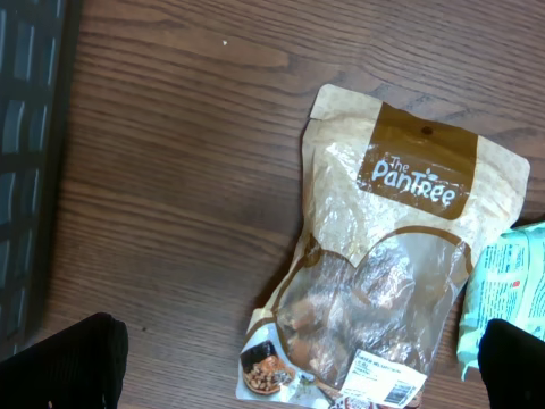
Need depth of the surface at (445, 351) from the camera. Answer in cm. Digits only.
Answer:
28
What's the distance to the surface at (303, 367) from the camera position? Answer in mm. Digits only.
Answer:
252
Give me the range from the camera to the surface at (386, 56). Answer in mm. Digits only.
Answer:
248
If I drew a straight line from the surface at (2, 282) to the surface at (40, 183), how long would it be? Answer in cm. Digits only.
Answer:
6
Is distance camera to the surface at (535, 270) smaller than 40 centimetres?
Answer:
yes
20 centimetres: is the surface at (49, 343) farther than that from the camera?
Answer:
no
